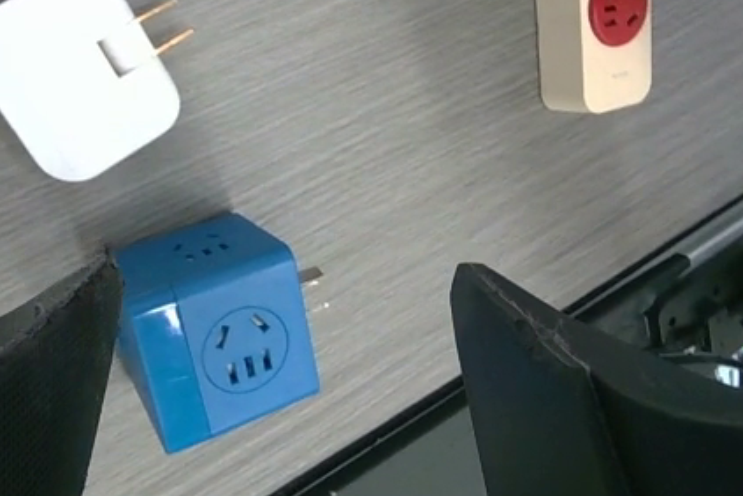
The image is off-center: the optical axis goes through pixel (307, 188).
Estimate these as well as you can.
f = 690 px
Hey, could you tell me where the white plug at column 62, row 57 sits relative to the gripper camera? Give me x, y, z in cm, with the axes defined as x right, y down, z forward.
(-8.3, -4.4, 23.2)

In the camera's frame, with x right, y down, z forward, what is the (x, y, z) position of the blue cube socket adapter in cm?
(-3.1, 4.6, 22.7)

